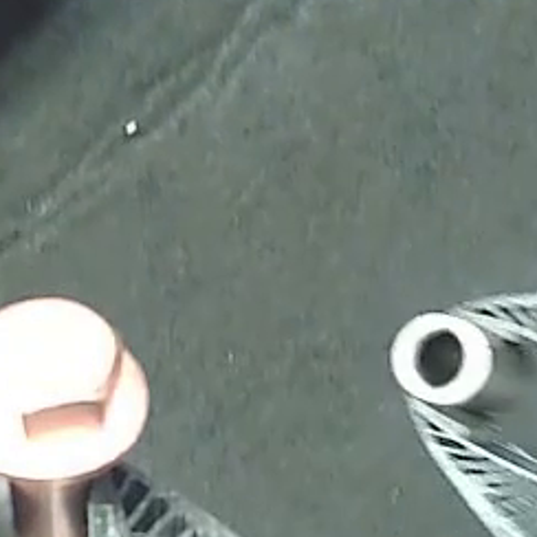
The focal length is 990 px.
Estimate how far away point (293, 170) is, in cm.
27.5
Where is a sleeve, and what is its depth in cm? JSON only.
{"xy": [417, 344], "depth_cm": 20.0}
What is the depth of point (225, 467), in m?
0.28
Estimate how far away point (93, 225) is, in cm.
28.0
